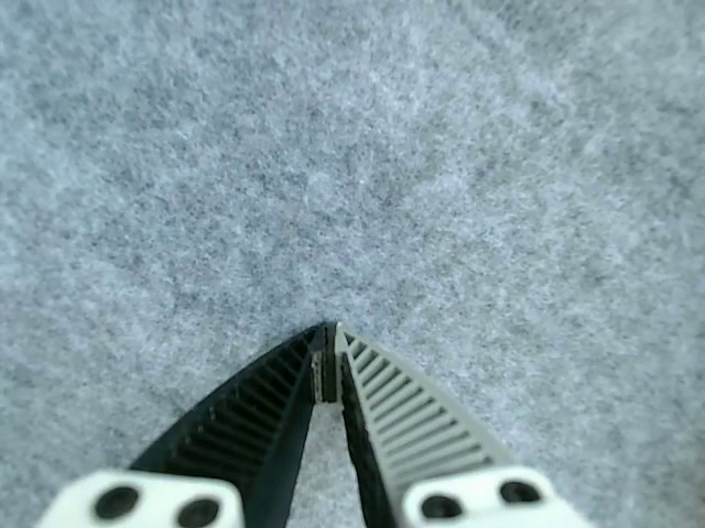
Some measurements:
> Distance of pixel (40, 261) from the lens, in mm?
Depth: 105 millimetres.
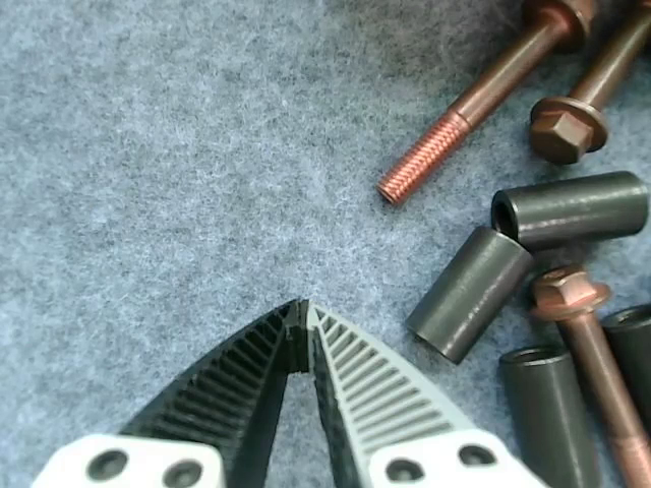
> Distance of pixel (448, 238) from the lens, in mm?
Depth: 123 millimetres.
